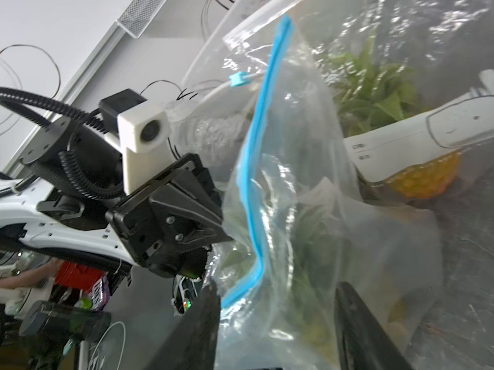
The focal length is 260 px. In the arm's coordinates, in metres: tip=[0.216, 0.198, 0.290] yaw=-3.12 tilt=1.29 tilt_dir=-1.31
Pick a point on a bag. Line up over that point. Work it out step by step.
Bag: at (427, 18)
Where the gripper would land: (461, 363)
Gap right in the picture ≈ 0.099 m, ignoring height (the point only appears left of the landing spot because of the viewpoint)
Gap up in the picture ≈ 0.166 m
Picture right, in the arm's axes = (cos(yaw), sin(yaw)) = (cos(-3.12), sin(-3.12)) = (-1.000, -0.022)
Picture up, in the arm's axes = (-sin(yaw), cos(yaw)) = (0.022, -1.000)
Move = gap right × picture right + gap up × picture up = 0.099 × (-1.000, -0.022) + 0.166 × (0.022, -1.000) = (-0.095, -0.168) m
Target = tip + move = (0.216, 0.198) + (-0.095, -0.168) = (0.121, 0.030) m
Distance to move = √((-0.095)² + (-0.168)²) = 0.193 m
Lined up to begin with (within 0.02 m)? 0.193 ≥ 0.02, so no
